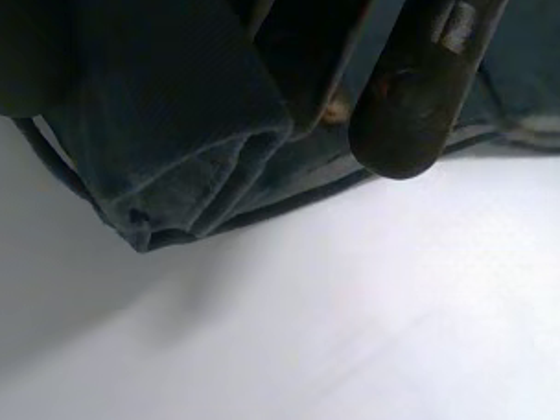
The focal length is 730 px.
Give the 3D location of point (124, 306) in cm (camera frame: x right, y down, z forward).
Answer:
(-3.7, 2.3, 17.0)

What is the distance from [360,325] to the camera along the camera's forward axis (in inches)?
8.26

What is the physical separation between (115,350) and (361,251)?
0.286 ft

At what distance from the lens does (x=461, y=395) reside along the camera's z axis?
8.76 inches

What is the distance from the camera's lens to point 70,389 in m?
0.154

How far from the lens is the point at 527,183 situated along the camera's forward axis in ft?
0.969

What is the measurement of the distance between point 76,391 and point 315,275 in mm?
78

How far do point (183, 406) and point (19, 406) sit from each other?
38 mm

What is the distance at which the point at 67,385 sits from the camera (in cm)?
15.4

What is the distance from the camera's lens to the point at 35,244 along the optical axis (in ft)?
0.536

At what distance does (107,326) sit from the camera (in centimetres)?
16.6

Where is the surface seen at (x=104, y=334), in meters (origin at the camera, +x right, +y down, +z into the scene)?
(-0.040, 0.028, 0.164)

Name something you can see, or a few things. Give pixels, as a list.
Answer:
- cloth [142,126]

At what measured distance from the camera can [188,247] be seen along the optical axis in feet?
0.617
